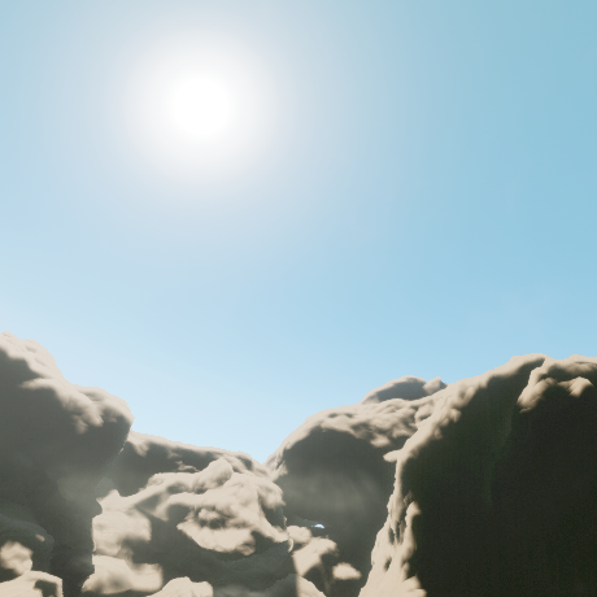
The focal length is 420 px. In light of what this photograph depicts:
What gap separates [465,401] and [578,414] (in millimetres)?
8008

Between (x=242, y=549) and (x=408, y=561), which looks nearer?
(x=408, y=561)

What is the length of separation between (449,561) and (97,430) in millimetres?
66848

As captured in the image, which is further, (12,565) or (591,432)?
(12,565)

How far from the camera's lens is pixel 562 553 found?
86.0 ft

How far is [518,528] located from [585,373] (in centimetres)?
1234

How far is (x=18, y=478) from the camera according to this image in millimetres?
62684

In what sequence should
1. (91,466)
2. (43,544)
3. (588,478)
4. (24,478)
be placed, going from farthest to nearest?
(91,466), (24,478), (43,544), (588,478)

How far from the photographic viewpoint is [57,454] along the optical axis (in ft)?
224

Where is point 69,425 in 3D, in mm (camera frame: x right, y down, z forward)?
(-39062, 22366, 72588)

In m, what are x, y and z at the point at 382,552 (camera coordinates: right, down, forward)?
(8.72, 26.30, 40.06)

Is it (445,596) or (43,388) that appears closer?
(445,596)

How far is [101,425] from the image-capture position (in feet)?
250

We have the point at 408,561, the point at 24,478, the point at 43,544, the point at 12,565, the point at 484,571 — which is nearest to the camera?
the point at 484,571

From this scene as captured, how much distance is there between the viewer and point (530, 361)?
32.0 metres

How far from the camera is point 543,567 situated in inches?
1068

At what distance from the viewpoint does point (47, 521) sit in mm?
62302

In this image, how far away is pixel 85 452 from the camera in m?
71.4

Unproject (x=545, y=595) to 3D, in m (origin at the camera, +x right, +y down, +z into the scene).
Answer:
(18.00, 21.64, 27.22)

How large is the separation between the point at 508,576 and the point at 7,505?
211ft

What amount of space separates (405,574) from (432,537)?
3755 mm

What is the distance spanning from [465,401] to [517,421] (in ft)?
15.1

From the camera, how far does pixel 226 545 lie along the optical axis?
74001 millimetres
